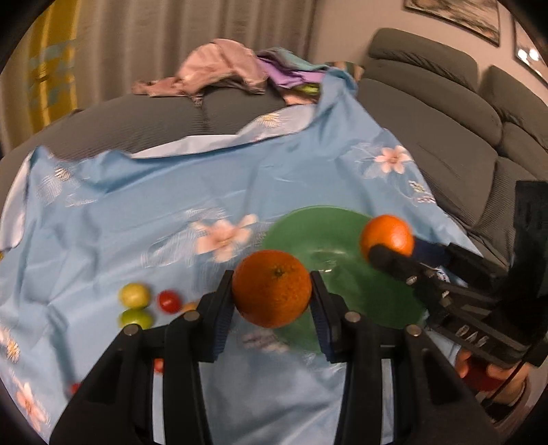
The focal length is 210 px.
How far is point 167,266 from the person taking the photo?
0.261 metres

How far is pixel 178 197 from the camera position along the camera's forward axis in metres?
0.385

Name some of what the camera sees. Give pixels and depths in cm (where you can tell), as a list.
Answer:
- blue floral cloth (136,212): 34.2 cm
- green bowl (360,291): 27.2 cm
- grey sofa (445,113)

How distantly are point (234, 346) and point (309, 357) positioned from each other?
86mm

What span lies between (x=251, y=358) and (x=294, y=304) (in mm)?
157

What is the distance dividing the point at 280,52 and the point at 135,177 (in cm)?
56.5

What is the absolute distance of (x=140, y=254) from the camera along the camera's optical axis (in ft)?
0.806

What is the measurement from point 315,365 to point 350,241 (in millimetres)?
190

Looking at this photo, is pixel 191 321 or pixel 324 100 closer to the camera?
pixel 191 321

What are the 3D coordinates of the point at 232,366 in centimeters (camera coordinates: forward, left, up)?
(18.8, 4.6, -15.6)

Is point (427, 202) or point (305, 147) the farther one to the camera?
point (305, 147)

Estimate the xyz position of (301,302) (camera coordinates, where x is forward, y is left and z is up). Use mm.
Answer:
(92, -12, -36)

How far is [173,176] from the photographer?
44.3cm

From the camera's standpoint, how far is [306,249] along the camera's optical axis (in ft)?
1.007

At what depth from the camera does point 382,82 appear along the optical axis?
0.687 meters

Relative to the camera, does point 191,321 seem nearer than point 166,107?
Yes

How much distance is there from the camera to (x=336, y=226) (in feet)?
1.000

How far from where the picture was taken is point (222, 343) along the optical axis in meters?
0.074
